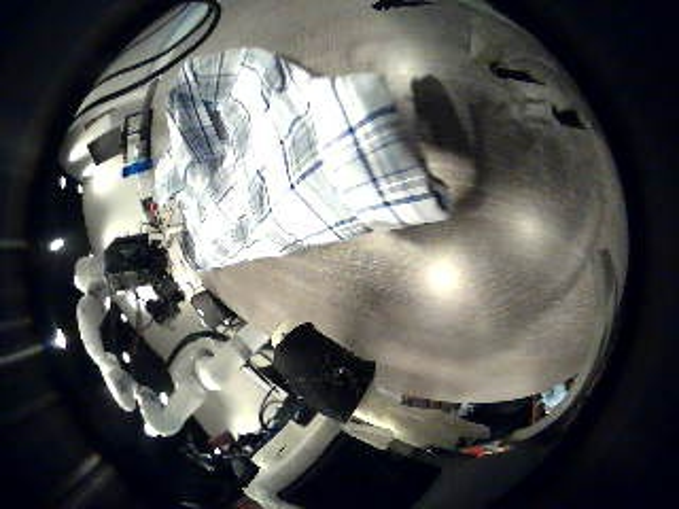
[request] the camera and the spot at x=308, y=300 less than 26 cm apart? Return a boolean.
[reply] True
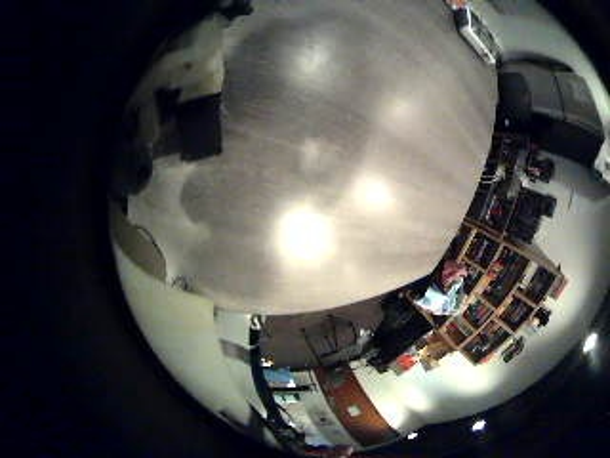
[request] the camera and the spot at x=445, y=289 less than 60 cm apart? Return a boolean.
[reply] False
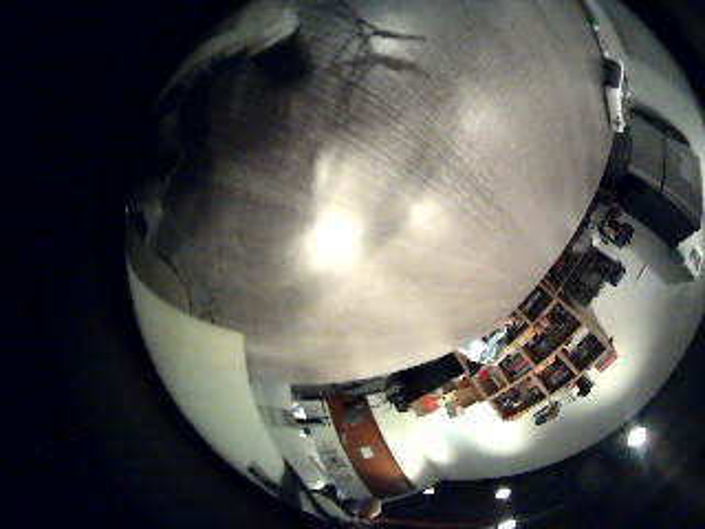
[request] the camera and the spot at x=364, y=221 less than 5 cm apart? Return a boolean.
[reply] False
